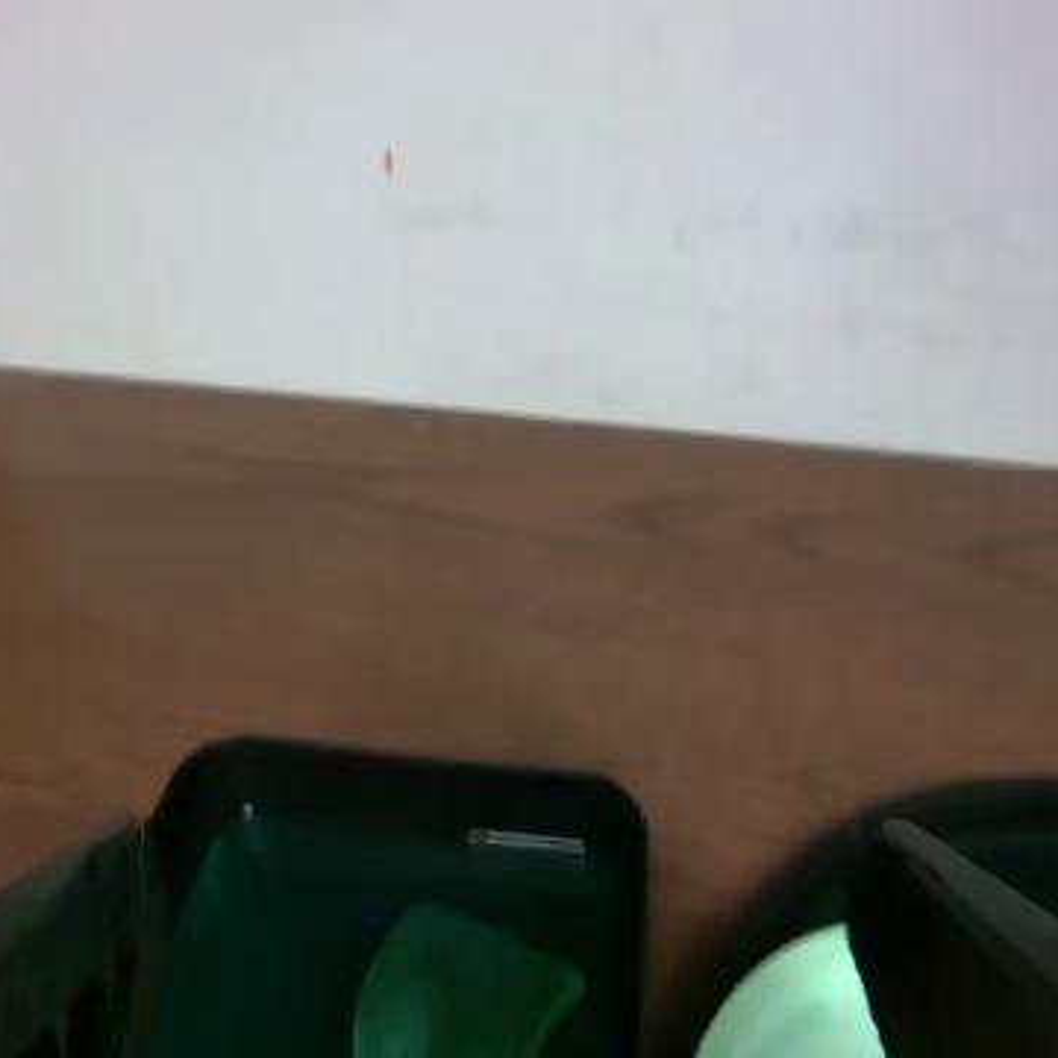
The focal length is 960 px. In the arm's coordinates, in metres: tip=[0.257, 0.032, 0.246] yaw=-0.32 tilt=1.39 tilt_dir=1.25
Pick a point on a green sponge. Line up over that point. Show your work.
Green sponge: at (459, 985)
Spot straight below the gripper: below the picture
Offset right in the picture ≈ -0.013 m
Offset up in the picture ≈ 0.105 m
Picture right, in the arm's axes = (cos(yaw), sin(yaw)) = (cos(-0.32), sin(-0.32)) = (0.949, -0.315)
Picture up, in the arm's axes = (-sin(yaw), cos(yaw)) = (0.315, 0.949)
Move = offset right · picture right + offset up · picture up = -0.013 · (0.949, -0.315) + 0.105 · (0.315, 0.949) = (0.021, 0.104) m
Target = tip + move = (0.257, 0.032) + (0.021, 0.104) = (0.278, 0.136) m
Length of the move = √(0.021² + 0.104²) = 0.106 m
Lined up before the move (within 0.02 m)? 0.106 ≥ 0.02, so no
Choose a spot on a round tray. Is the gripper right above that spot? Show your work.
Round tray: at (974, 809)
Spot straight below the gripper: below the picture
Offset right in the picture ≈ 0.195 m
Offset up in the picture ≈ 0.192 m
Picture right, in the arm's axes = (cos(yaw), sin(yaw)) = (cos(-0.32), sin(-0.32)) = (0.949, -0.315)
Picture up, in the arm's axes = (-sin(yaw), cos(yaw)) = (0.315, 0.949)
Move = offset right · picture right + offset up · picture up = 0.195 · (0.949, -0.315) + 0.192 · (0.315, 0.949) = (0.246, 0.121) m
Target = tip + move = (0.257, 0.032) + (0.246, 0.121) = (0.503, 0.153) m
Length of the move = √(0.246² + 0.121²) = 0.274 m
Lined up (within 0.02 m)? 0.274 ≥ 0.02, so no
